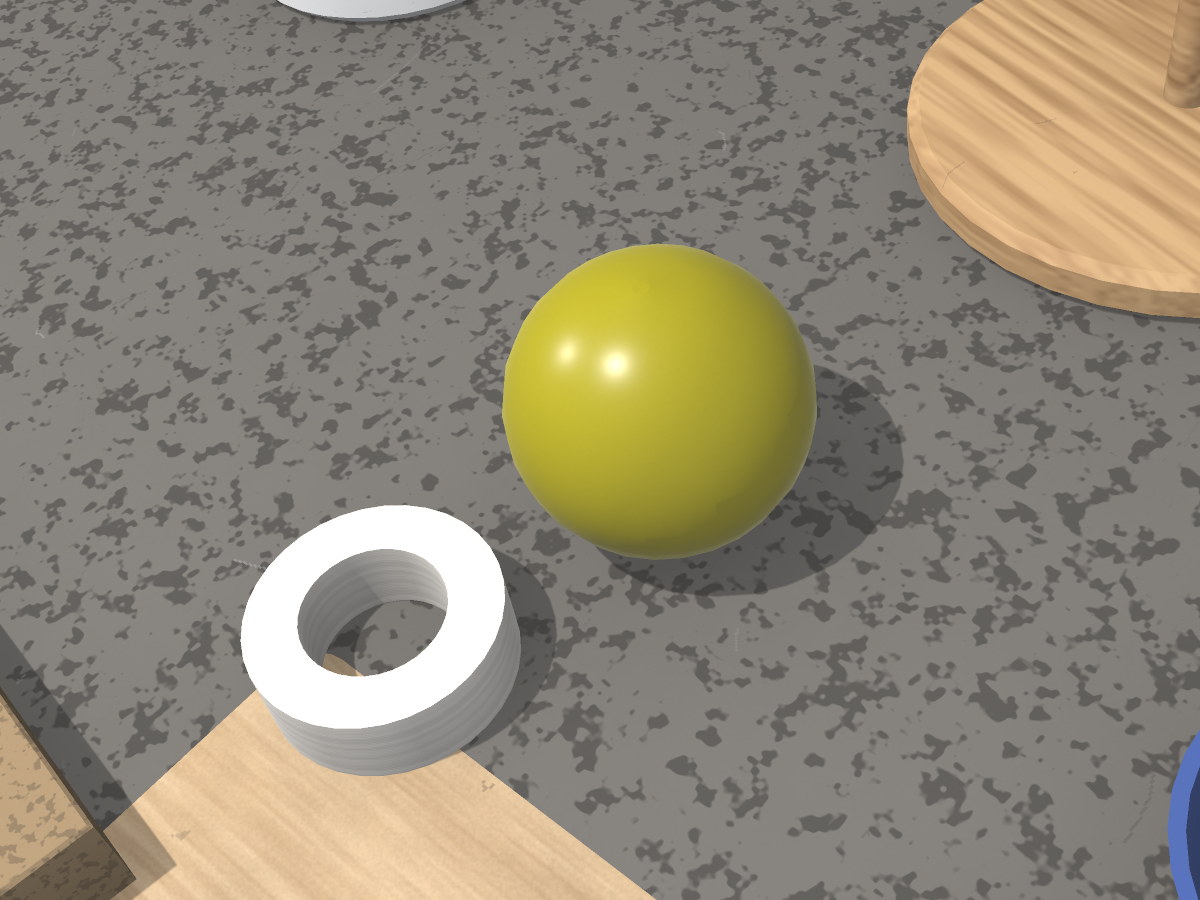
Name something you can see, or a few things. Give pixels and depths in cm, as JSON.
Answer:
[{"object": "ball", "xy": [659, 401], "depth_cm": 29.3}]

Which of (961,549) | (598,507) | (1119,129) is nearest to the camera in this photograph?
(598,507)

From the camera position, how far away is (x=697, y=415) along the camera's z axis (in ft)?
0.965

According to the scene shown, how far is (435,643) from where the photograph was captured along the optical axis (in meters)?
0.311

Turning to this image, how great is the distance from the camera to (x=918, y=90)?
1.363 feet

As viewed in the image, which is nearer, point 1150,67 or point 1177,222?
point 1177,222

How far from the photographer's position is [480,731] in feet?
1.044

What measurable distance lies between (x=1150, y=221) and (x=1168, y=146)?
0.095ft

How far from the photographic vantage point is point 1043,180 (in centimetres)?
38.4

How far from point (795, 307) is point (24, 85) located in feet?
0.908

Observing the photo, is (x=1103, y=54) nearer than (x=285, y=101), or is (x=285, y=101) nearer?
(x=1103, y=54)

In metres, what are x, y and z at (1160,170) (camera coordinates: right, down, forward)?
(0.139, -0.069, 0.381)

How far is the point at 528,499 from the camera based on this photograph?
358 millimetres

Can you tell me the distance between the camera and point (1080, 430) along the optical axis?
349 mm

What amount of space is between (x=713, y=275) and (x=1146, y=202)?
0.132m

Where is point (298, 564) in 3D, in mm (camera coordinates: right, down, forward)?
(-65, 25, 330)

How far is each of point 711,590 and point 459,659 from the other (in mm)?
60

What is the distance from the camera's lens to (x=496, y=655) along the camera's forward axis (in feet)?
1.025
